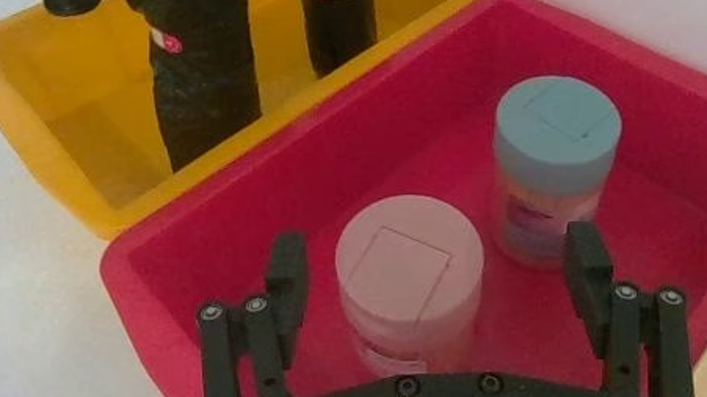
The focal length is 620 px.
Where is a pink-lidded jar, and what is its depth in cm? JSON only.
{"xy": [411, 258], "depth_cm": 20.2}
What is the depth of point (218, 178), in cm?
24.5
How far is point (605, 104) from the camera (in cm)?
24.7
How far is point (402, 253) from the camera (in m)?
0.203
